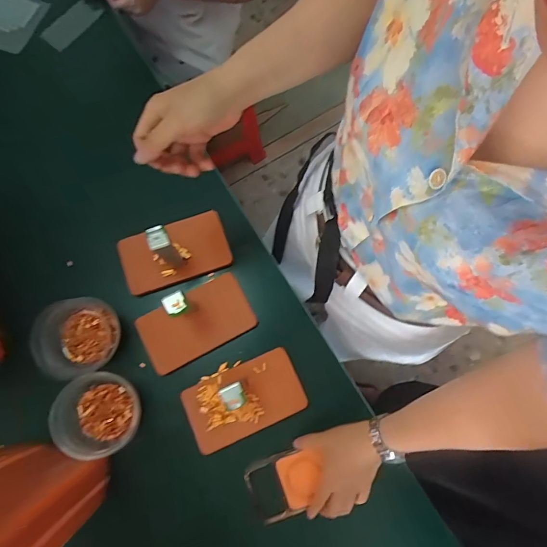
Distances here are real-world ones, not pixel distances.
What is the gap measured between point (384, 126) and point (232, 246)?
18.61 inches

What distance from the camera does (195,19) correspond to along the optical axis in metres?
0.822

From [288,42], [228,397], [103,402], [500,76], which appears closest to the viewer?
[500,76]

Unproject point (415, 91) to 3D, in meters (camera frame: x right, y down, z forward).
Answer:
(0.080, -0.102, 0.215)

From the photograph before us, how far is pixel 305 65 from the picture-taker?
38.7 cm

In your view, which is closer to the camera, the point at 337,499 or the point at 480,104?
the point at 480,104

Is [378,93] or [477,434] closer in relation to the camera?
[378,93]

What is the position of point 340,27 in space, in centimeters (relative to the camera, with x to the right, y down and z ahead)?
(6.4, -23.6, 36.7)

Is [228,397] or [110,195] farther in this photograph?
[110,195]

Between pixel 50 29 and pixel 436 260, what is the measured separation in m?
0.834

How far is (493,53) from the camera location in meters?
0.166

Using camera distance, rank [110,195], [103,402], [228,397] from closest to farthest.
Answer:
1. [228,397]
2. [103,402]
3. [110,195]

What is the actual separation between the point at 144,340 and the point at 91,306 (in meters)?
0.093

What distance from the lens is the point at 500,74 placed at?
17.1 centimetres

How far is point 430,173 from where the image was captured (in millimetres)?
227

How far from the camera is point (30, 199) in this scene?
83.6 cm

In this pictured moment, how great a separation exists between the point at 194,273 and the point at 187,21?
578mm

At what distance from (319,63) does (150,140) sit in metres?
0.190

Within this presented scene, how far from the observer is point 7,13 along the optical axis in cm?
77.5

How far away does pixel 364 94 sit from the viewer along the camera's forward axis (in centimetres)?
23.9

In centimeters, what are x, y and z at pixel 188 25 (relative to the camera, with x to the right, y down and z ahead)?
(-18.3, -53.7, 82.7)

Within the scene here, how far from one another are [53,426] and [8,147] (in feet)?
2.023

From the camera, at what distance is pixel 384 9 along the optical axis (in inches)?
8.62
